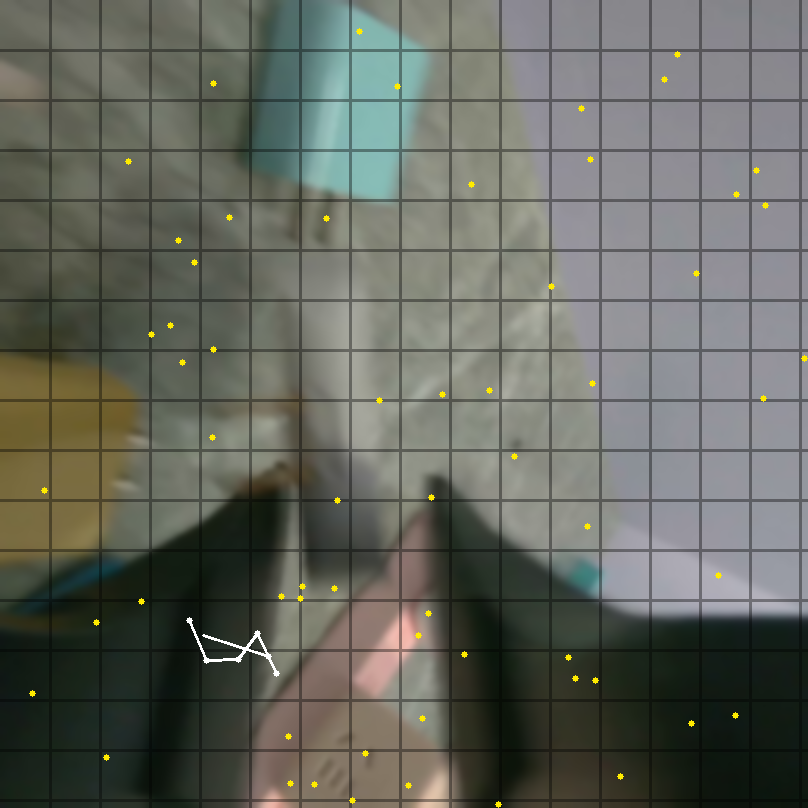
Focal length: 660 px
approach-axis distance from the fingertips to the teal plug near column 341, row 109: 3.1 inches
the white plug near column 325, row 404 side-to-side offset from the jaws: 0.2 inches left
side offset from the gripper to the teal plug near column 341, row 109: 0.2 inches left
